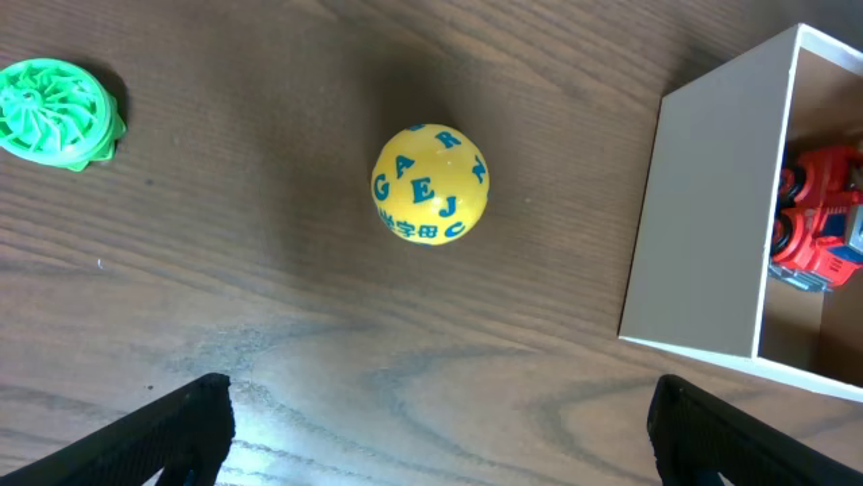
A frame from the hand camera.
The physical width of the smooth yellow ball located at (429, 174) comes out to 6cm.
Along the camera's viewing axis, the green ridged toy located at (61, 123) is 21cm out.
